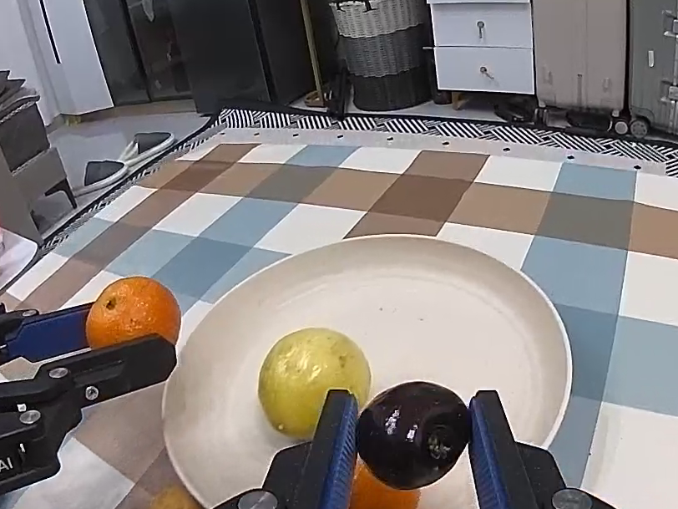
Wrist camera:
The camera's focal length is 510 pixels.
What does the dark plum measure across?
~2.9 centimetres.
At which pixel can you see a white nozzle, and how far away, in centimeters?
I can't tell, because I don't see any white nozzle.
